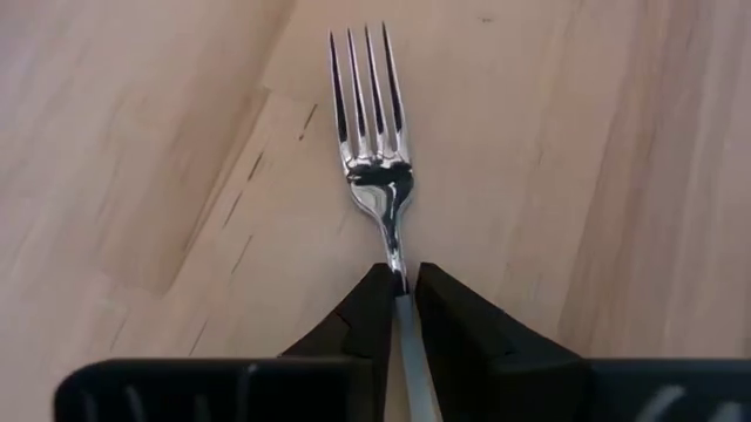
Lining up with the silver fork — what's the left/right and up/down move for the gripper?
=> 0.9 cm left and 3.1 cm up
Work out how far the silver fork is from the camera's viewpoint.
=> 10.2 cm
